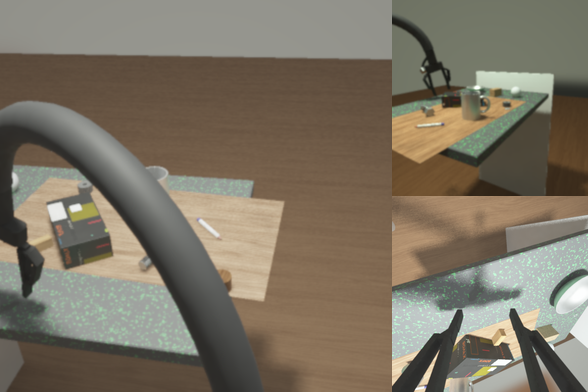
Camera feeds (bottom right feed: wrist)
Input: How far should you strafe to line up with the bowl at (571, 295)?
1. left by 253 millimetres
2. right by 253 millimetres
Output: 2
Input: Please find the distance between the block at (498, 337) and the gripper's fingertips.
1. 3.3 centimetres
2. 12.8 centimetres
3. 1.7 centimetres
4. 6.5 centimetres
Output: 2
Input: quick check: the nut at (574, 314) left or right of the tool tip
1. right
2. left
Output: 1
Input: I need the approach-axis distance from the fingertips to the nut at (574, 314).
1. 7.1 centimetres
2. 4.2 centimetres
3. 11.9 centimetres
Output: 3
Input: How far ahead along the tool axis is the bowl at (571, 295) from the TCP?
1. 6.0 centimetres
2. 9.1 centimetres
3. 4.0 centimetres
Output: 2
